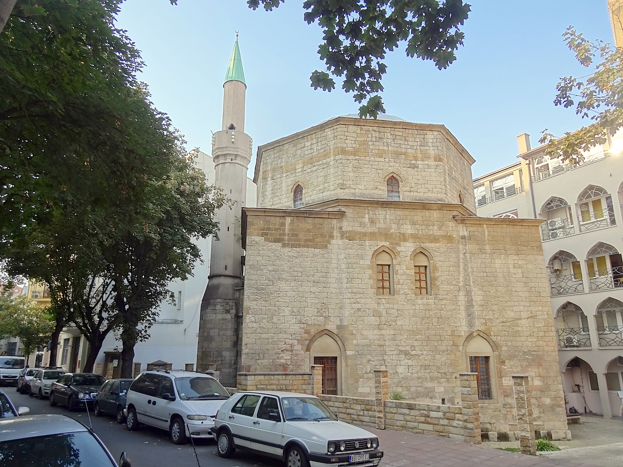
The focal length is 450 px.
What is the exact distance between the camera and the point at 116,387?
40.8ft

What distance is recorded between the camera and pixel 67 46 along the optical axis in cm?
662

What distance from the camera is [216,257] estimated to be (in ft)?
69.9

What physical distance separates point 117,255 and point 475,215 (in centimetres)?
1509

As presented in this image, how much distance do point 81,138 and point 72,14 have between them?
209cm

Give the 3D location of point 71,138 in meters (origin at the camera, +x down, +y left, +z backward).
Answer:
(-1.64, 4.16, -7.80)

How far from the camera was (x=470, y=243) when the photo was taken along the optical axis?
56.2 feet

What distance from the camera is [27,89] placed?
6492 millimetres

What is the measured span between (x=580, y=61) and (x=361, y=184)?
9.00 metres

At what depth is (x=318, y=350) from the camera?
605 inches

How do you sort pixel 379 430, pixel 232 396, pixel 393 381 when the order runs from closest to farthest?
pixel 232 396
pixel 379 430
pixel 393 381

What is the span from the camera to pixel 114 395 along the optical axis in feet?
40.0

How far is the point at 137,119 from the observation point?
8664 mm

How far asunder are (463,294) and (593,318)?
35.7 ft

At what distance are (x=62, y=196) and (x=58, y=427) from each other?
24.6ft

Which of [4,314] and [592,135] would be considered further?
[4,314]

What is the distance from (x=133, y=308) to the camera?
1866 centimetres

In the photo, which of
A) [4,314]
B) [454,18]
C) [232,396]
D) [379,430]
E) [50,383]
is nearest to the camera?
[454,18]

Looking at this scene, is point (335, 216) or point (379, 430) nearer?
point (379, 430)

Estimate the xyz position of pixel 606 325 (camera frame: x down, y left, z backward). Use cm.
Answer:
(463, -1491, -2270)

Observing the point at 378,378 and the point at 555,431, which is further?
the point at 555,431

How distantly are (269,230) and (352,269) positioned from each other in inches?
130

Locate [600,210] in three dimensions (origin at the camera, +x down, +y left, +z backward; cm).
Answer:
(-122, -1525, -2373)
